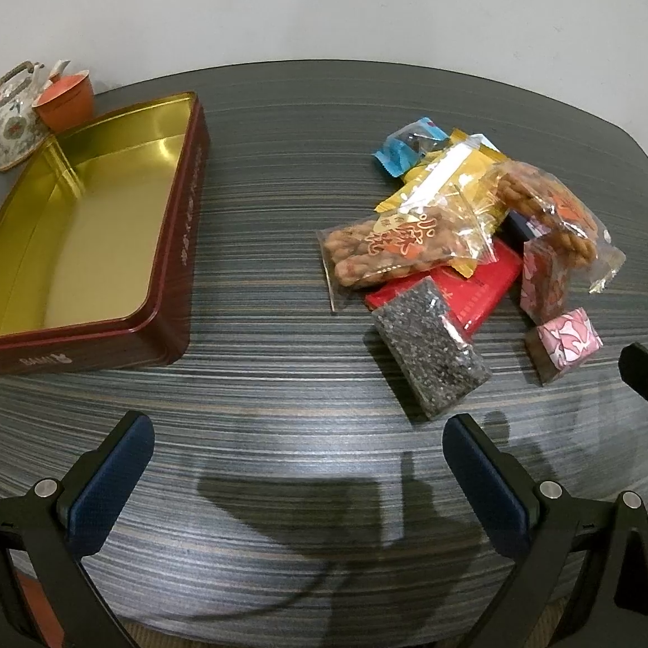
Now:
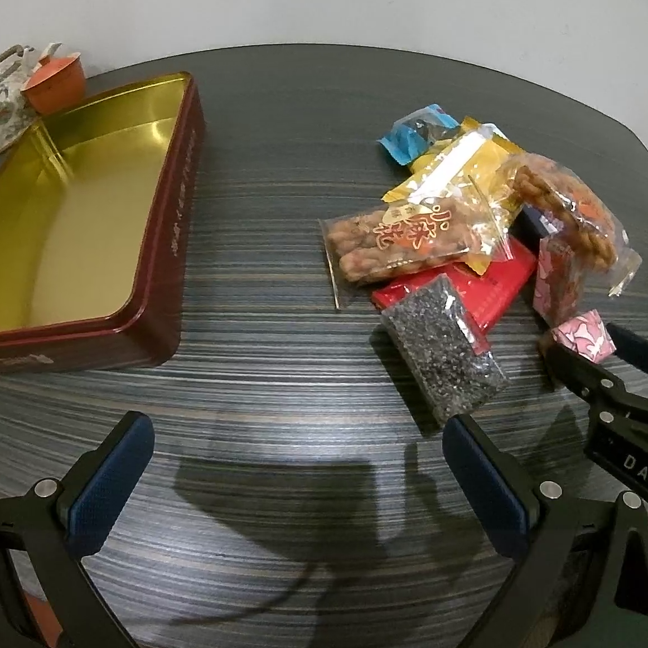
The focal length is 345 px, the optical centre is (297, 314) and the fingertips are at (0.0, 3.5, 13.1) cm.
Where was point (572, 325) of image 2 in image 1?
[557, 323]
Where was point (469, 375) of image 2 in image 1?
[452, 368]
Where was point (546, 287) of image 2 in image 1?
[531, 287]
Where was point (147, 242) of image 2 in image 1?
[159, 252]
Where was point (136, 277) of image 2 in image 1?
[150, 282]
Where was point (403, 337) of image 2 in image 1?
[390, 334]
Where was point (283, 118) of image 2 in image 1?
[283, 134]
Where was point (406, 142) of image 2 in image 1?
[397, 155]
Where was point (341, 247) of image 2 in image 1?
[336, 255]
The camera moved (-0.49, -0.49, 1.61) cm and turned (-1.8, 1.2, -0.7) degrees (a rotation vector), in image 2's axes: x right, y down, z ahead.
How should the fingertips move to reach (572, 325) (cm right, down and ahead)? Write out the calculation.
Same point in image 1: (557, 323)
Lens distortion: too large to triangulate
Depth by eye ≈ 14.7 cm
Right of the camera ≈ 15.3 cm
Down from the camera ≈ 0.6 cm
From the fingertips = (right, down, depth) - fingertips = (15.3, 0.6, 14.7) - (0.0, 3.5, 13.1) = (15.3, -2.9, 1.6) cm
Between the fingers? no
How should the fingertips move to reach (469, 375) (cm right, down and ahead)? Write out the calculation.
Same point in image 1: (452, 368)
Lens distortion: too large to triangulate
Depth by eye ≈ 13.1 cm
Right of the camera ≈ 7.3 cm
Down from the camera ≈ 2.6 cm
From the fingertips = (right, down, depth) - fingertips = (7.3, 2.6, 13.1) - (0.0, 3.5, 13.1) = (7.3, -0.9, 0.0) cm
Between the fingers? no
